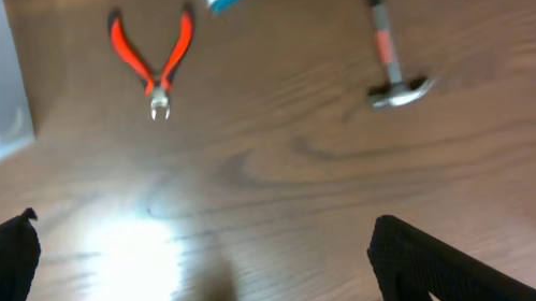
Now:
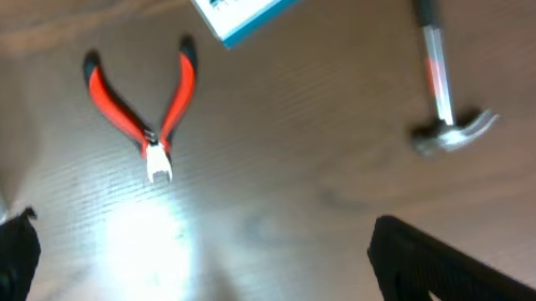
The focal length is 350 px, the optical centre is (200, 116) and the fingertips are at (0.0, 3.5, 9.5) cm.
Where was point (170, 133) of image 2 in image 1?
[170, 74]
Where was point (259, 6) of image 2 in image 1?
out of view
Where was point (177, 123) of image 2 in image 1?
[176, 66]
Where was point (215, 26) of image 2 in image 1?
out of view
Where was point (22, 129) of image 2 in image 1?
[56, 67]
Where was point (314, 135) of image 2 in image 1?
[288, 89]
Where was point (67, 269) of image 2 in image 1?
[78, 189]
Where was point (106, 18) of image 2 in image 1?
out of view
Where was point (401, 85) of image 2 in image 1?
[358, 52]
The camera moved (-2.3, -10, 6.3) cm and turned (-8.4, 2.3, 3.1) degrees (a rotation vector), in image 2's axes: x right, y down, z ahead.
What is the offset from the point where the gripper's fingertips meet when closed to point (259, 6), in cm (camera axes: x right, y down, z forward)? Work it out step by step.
Same point in image 1: out of view, so can't triangulate
Estimated depth ≈ 23.7 cm
Right of the camera = (x - centre x) × depth / focal length = (259 - 200) × 23.7 / 350 = 4.0 cm
Down from the camera = (y - centre y) × depth / focal length = (6 - 116) × 23.7 / 350 = -7.4 cm
Offset = (right, down, depth) - fingertips = (4.0, -7.4, 23.7) - (0.0, 3.5, 9.5) = (4.0, -10.9, 14.2) cm
Between the fingers? no
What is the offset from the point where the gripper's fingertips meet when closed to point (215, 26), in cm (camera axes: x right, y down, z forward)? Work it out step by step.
Same point in image 1: out of view, so can't triangulate
Estimated depth ≈ 23.9 cm
Right of the camera = (x - centre x) × depth / focal length = (215 - 200) × 23.9 / 350 = 1.0 cm
Down from the camera = (y - centre y) × depth / focal length = (26 - 116) × 23.9 / 350 = -6.1 cm
Offset = (right, down, depth) - fingertips = (1.0, -6.1, 23.9) - (0.0, 3.5, 9.5) = (1.0, -9.6, 14.4) cm
Between the fingers? no
